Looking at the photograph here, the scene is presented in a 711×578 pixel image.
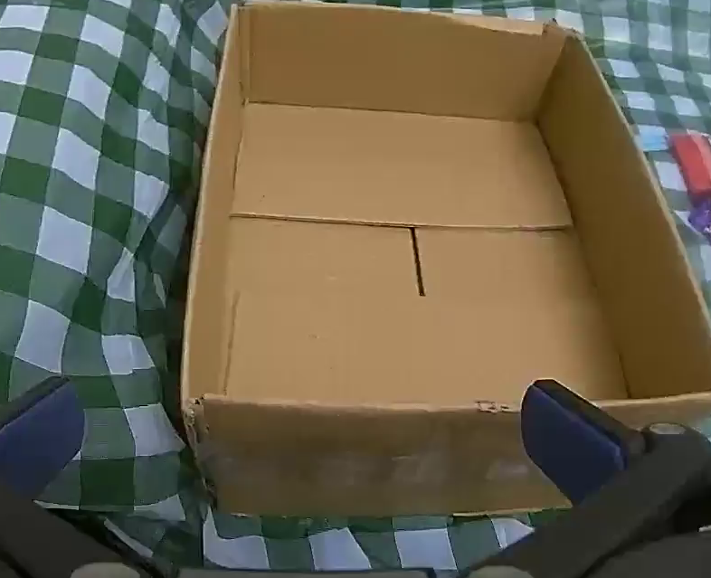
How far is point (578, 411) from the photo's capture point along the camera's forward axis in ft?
0.399

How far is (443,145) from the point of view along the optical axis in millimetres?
558

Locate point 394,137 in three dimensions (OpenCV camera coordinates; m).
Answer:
(0.034, -0.126, 0.557)

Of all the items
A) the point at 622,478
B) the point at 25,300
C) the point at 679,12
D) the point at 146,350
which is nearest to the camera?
the point at 622,478

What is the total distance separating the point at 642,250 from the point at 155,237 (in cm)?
32.5

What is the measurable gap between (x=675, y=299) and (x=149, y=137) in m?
0.365

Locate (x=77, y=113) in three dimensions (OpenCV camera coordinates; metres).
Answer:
(-0.176, -0.109, 0.390)

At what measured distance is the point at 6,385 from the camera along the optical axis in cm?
29.6

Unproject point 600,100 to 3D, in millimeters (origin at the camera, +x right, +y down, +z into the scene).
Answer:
(187, -138, 472)

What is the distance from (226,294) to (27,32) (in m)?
0.227

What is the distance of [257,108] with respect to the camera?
1.837ft

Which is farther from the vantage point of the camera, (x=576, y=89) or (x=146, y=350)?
(x=576, y=89)

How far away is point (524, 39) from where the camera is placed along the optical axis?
1.719 ft

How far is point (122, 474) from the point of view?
1.047 feet

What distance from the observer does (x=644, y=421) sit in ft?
1.049

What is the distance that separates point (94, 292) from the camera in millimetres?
365

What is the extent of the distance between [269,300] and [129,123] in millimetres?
155

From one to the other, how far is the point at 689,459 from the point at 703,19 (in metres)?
0.816

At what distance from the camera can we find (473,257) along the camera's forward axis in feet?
1.605

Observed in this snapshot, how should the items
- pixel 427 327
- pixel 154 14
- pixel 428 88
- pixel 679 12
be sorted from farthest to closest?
pixel 679 12 > pixel 428 88 > pixel 154 14 > pixel 427 327

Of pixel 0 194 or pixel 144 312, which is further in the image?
pixel 144 312

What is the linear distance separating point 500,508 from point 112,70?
0.386m

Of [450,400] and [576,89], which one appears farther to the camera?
[576,89]
